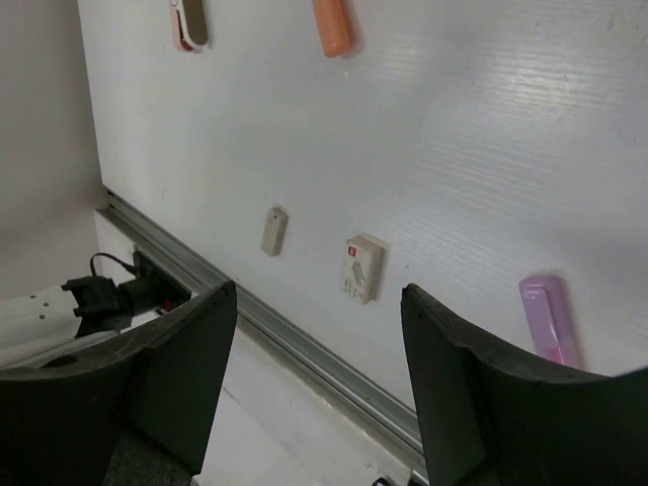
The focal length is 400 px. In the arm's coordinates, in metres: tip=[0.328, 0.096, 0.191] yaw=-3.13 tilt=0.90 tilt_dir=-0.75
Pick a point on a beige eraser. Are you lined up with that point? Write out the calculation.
Beige eraser: at (277, 218)
Spot straight below the gripper: (497, 214)
Error right in the image ≈ -0.222 m
Error up in the image ≈ -0.038 m
Image right, in the arm's axes = (cos(yaw), sin(yaw)) = (cos(-3.13), sin(-3.13)) = (-1.000, -0.012)
Image up, in the arm's axes = (-sin(yaw), cos(yaw)) = (0.012, -1.000)
Move = error right * image right + error up * image up = -0.222 * (-1.000, -0.012) + (-0.038) * (0.012, -1.000) = (0.222, 0.041) m
New position = tip + move = (0.328, 0.096) + (0.222, 0.041) = (0.550, 0.137) m
Length of the move = sqrt(0.222^2 + 0.041^2) = 0.226 m
Lined up (within 0.02 m)? 0.226 >= 0.02, so no
